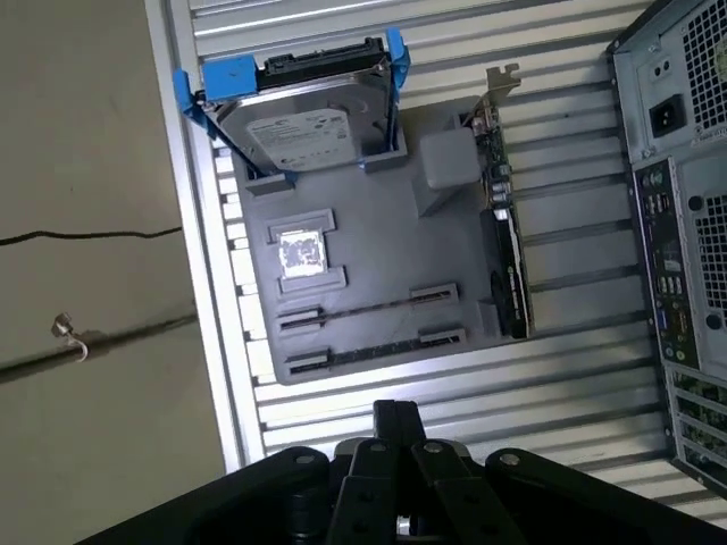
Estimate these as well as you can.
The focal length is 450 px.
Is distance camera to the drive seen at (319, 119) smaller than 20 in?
yep
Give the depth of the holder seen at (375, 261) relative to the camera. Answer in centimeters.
37.1 cm
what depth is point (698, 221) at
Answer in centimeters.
30.1 cm
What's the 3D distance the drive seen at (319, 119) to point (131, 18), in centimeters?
121.2 cm
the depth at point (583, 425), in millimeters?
379 mm
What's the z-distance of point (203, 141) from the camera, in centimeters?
37.9 cm
